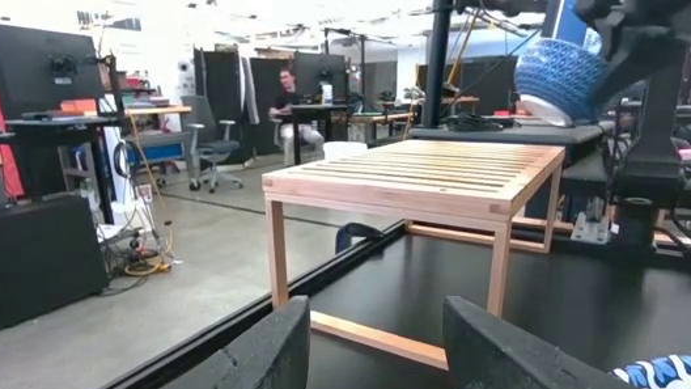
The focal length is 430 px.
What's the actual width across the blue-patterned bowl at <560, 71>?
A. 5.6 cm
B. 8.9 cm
B.
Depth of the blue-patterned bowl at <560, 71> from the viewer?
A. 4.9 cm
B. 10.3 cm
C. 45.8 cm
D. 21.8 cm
C.
